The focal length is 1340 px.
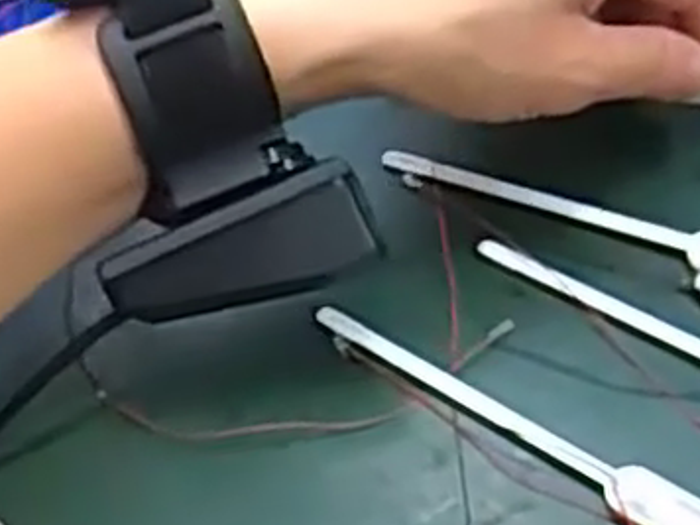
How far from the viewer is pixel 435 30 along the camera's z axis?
0.342m

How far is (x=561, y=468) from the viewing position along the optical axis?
0.365 metres

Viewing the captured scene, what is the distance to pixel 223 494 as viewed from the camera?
0.378 metres

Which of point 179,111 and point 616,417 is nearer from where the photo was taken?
point 179,111

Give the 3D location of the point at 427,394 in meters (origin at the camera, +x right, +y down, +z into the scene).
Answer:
(0.022, 0.038, 0.384)

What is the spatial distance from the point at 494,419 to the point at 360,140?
0.353 ft

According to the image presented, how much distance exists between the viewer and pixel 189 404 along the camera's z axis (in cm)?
39.4

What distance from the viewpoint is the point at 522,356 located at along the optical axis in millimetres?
388

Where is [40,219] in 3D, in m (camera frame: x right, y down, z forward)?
(-0.076, -0.010, 0.345)

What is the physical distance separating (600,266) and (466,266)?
0.041 m

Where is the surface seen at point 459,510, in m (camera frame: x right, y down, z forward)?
(0.030, 0.068, 0.364)

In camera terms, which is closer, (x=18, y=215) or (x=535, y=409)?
(x=18, y=215)

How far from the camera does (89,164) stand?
343 mm

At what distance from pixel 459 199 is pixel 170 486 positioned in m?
0.126

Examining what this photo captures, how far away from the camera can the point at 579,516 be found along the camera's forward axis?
358 millimetres

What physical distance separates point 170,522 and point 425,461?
7.3 cm

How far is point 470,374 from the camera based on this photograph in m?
0.385

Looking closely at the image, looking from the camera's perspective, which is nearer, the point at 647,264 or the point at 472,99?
the point at 472,99

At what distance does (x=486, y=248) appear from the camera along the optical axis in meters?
0.410

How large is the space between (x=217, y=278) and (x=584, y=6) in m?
0.126

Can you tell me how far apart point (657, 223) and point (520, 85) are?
7.6 cm
